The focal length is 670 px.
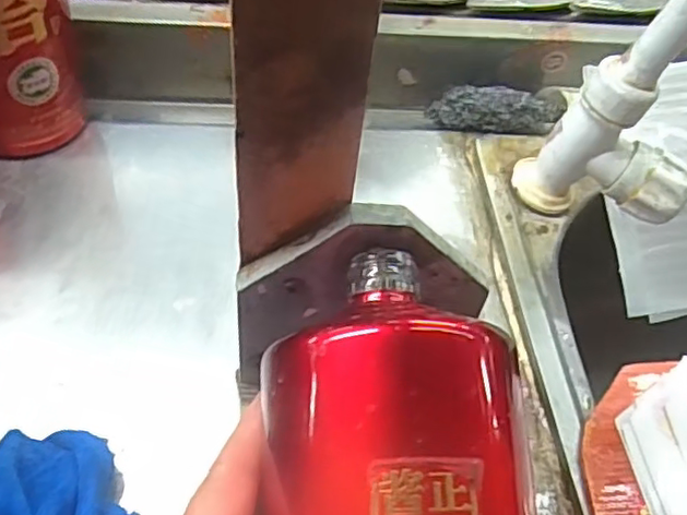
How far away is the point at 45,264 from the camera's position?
36.2cm

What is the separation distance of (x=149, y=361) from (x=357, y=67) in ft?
0.682

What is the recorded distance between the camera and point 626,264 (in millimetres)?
422

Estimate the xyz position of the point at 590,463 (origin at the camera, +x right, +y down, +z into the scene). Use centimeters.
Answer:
(11.5, 9.6, 31.4)

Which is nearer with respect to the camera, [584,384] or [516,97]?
[584,384]

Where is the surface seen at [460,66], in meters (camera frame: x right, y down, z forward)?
(0.080, -0.132, 0.463)

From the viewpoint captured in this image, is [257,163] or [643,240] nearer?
[257,163]

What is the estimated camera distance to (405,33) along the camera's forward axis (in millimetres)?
441

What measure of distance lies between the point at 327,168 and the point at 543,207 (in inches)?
8.71

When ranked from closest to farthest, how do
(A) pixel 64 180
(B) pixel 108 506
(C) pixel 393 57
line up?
(B) pixel 108 506 < (A) pixel 64 180 < (C) pixel 393 57

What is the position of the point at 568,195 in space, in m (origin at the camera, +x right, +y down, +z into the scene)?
(0.138, -0.038, 0.414)

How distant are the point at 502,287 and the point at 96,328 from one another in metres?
0.219

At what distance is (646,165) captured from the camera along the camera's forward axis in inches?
14.28

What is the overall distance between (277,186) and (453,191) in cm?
21.5

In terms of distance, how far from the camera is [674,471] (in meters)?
0.309

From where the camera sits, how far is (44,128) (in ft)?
1.274

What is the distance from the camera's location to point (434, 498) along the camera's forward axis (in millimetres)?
177

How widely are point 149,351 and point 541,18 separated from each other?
0.346 meters

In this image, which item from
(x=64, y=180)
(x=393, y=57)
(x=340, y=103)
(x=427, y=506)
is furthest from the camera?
(x=393, y=57)

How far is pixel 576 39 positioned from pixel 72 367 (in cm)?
36.3

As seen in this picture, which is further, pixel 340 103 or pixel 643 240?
pixel 643 240

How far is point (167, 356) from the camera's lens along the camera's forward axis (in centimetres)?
34.0

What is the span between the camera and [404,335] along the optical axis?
21.1 cm
